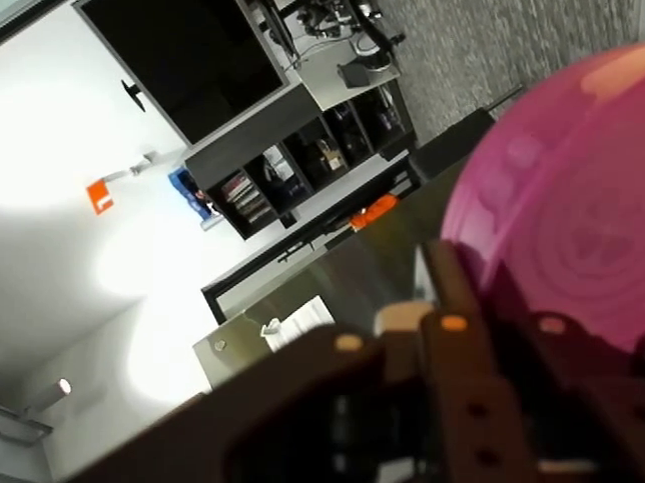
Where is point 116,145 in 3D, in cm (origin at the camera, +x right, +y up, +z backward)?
(-144.7, 67.9, -516.3)

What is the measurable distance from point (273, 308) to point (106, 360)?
4216 millimetres

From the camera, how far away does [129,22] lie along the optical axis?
14.057ft

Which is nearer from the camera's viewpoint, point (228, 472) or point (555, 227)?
point (228, 472)

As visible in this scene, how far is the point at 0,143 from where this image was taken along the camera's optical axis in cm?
479.4

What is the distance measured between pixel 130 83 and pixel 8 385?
327.4 centimetres

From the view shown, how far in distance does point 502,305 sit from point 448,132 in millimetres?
3154

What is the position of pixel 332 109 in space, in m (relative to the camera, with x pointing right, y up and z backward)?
(0.065, 0.913, -5.024)

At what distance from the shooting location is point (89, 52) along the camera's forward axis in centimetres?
458.5

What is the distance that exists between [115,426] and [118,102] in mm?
2755

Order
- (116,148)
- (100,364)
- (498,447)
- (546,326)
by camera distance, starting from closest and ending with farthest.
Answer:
(498,447), (546,326), (116,148), (100,364)

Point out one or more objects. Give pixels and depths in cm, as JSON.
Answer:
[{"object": "purple bowl", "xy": [620, 180], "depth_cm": 19.0}]

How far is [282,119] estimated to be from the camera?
4.780 meters

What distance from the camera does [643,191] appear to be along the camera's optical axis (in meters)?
0.193

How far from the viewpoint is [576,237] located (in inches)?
7.70

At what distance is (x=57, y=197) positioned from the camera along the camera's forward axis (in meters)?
5.278

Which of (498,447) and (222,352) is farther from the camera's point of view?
(222,352)

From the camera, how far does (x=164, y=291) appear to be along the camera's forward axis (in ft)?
21.398
